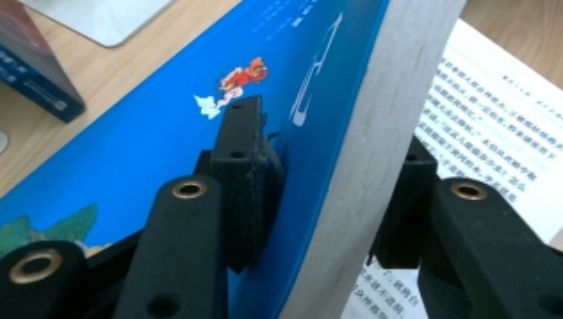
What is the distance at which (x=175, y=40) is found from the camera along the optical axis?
26.6 centimetres

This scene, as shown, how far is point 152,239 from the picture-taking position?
0.200ft

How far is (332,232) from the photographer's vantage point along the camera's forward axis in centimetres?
7.4

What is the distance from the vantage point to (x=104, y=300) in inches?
2.57

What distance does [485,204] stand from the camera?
69mm

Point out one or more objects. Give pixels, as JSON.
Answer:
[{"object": "open book", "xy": [171, 132]}]

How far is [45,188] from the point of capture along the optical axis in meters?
0.20

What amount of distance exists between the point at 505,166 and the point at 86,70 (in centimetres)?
25.8

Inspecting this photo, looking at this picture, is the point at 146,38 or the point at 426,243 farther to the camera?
the point at 146,38

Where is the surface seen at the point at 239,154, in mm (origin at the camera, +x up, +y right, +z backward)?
(1, -9, -79)

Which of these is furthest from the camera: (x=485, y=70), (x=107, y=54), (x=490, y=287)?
(x=107, y=54)

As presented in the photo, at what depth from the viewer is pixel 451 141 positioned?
0.18 metres

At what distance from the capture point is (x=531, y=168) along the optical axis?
17.7 centimetres

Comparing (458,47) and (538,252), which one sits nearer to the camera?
(538,252)

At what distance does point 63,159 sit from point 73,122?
0.04m

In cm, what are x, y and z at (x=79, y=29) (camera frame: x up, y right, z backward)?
(9.7, -15.0, -28.0)

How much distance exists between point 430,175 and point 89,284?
0.07 m

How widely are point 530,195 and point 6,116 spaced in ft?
0.99
